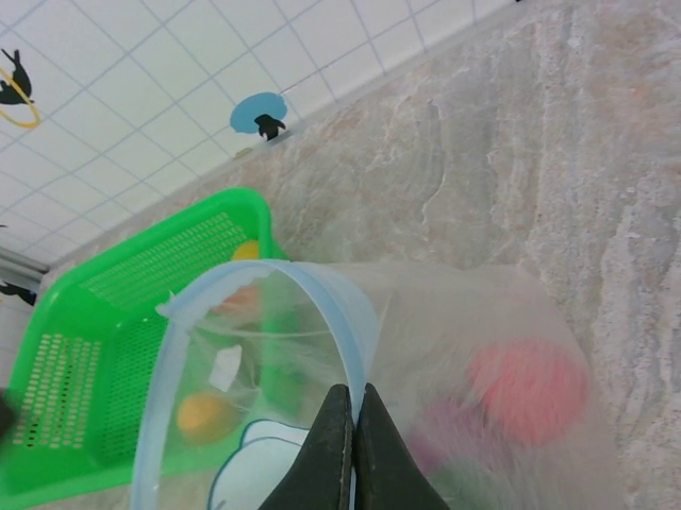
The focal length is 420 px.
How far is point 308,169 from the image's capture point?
544 mm

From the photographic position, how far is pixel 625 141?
36.0 cm

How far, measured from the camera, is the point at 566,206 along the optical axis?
36.0 cm

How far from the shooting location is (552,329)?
0.317 meters

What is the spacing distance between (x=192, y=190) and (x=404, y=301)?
17.94 inches

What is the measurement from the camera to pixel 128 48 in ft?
1.646

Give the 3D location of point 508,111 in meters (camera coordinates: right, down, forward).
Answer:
(0.171, -0.151, 0.433)

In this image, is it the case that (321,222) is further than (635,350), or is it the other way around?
(321,222)

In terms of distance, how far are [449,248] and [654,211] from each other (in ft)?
0.539

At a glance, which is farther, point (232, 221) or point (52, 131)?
point (52, 131)

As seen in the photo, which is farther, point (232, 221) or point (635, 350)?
point (232, 221)

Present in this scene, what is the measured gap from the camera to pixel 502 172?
40.5 centimetres

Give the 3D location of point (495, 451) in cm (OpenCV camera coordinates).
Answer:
(10.6, 13.7, 29.0)

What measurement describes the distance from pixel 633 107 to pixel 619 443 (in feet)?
0.936

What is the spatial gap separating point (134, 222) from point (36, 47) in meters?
0.305

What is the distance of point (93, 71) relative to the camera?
1.702 feet

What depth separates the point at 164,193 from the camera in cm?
71.2

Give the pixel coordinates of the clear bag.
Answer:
(468, 308)
